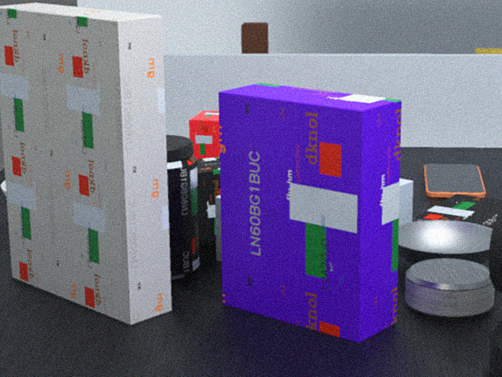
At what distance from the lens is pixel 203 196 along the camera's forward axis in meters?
1.296

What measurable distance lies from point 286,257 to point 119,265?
15.6cm

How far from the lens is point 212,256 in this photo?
1.248 meters

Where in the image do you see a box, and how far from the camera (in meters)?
(87, 155), 1.049 meters

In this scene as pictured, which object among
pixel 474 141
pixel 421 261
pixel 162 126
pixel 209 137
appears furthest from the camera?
pixel 474 141

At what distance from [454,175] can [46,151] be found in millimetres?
666

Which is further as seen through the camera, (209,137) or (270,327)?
(209,137)

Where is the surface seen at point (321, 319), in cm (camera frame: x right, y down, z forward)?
(6.5, 12.0, 102.5)

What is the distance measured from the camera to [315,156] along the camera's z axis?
0.991 m

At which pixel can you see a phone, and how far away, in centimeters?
(452, 181), 152.5 centimeters

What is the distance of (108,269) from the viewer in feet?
3.477

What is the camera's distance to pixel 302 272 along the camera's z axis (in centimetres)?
102.9

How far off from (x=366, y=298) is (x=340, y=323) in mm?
34

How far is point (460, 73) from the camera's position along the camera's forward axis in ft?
5.916

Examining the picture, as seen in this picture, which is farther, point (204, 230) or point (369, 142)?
point (204, 230)

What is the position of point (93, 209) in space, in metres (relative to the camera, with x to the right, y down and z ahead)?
(-0.149, 0.020, 1.058)

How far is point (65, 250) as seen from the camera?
3.628ft

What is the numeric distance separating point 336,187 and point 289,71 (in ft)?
2.844

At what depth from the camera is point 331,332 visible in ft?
3.350
